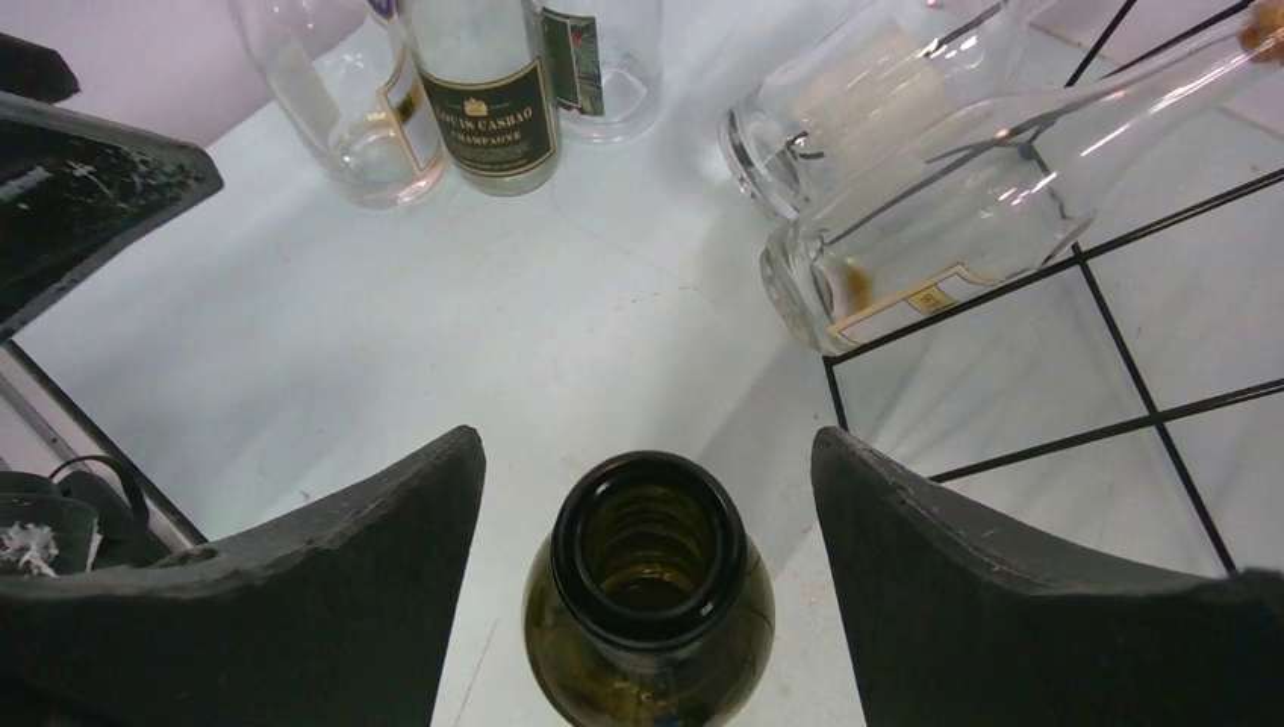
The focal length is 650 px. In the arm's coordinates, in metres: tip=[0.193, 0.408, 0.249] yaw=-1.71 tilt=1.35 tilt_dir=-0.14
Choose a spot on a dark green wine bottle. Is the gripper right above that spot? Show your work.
Dark green wine bottle: pixel (626, 541)
Spot straight below the gripper: (663, 589)
Gap right in the image: about -0.001 m
Gap up in the image: about -0.028 m, after correcting for the viewing angle (in raw pixels, the point is above the landing spot)
Image right, in the arm's axes = (cos(yaw), sin(yaw)) = (cos(-1.71), sin(-1.71)) = (-0.139, -0.990)
Image up, in the arm's axes = (-sin(yaw), cos(yaw)) = (0.990, -0.139)
Move = gap right * image right + gap up * image up = -0.001 * (-0.139, -0.990) + (-0.028) * (0.990, -0.139) = (-0.028, 0.005) m
New position = tip + move = (0.193, 0.408) + (-0.028, 0.005) = (0.165, 0.413) m
Distance to move = sqrt((-0.028)^2 + 0.005^2) = 0.028 m
Lined up (within 0.02 m)? 0.028 >= 0.02, so no
